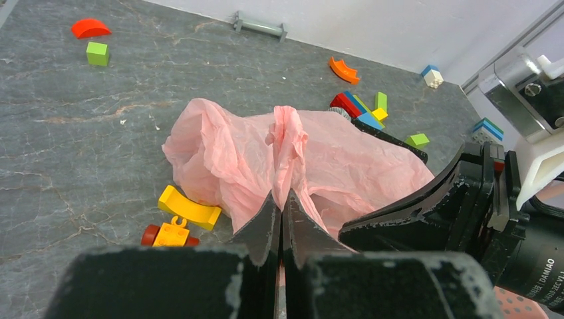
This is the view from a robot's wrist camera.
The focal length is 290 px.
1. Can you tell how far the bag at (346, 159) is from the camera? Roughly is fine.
about 366 mm
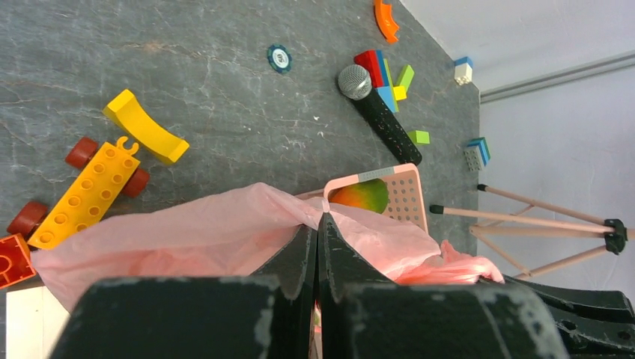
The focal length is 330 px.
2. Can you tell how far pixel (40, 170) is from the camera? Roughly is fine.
about 266 mm
